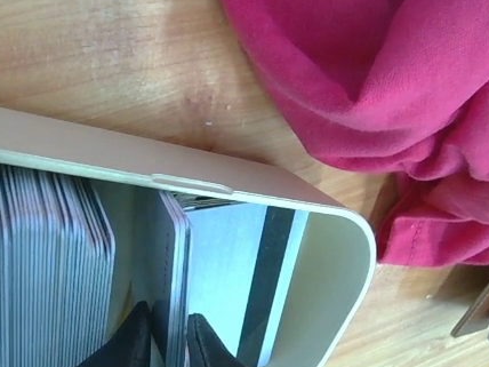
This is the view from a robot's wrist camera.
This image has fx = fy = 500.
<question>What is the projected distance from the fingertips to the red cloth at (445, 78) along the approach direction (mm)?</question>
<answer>26 millimeters</answer>
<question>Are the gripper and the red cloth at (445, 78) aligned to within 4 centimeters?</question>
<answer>no</answer>
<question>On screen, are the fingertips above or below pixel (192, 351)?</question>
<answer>above</answer>
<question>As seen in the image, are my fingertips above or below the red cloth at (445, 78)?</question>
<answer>below</answer>
